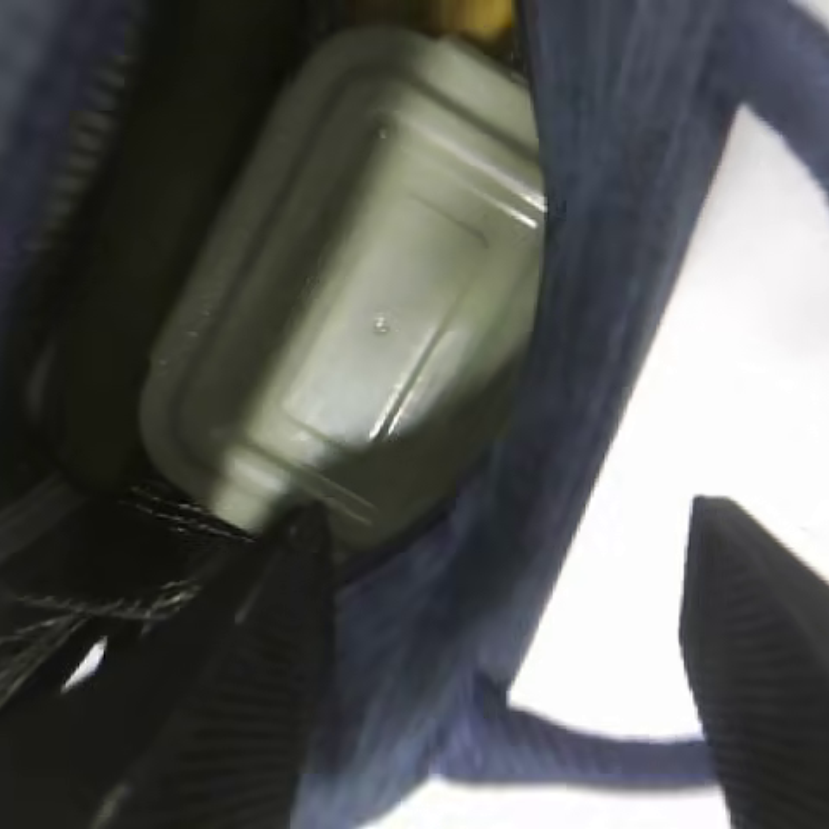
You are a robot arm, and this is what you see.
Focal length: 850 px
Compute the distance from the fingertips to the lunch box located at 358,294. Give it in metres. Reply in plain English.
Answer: Around 0.131 m, I'd say.
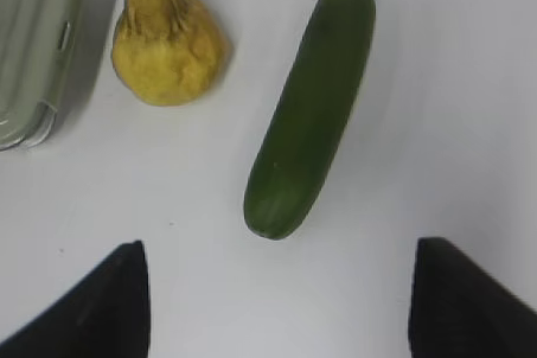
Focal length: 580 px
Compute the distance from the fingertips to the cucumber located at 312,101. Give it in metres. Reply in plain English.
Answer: Around 0.231 m, I'd say.
